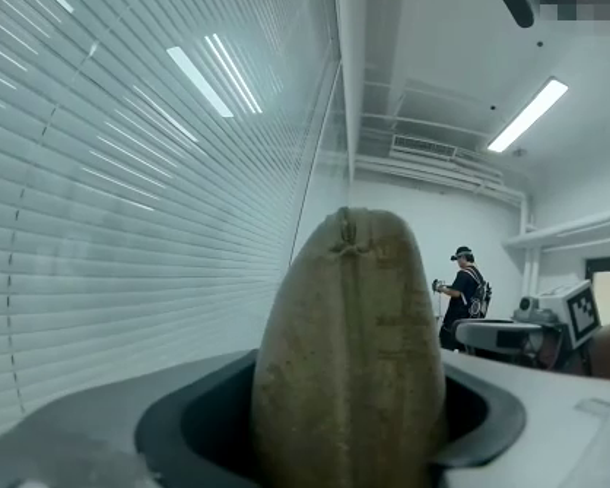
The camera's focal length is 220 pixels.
Operator: Find the depth of pixel (361, 143).
Robot: Roughly 3.21 m.
Operator: Distance of pixel (454, 215) from the lens?
Robot: Approximately 3.08 m.
Operator: What margin of depth does pixel (523, 140) have over pixel (197, 294)?
Robot: That's about 1.49 m.
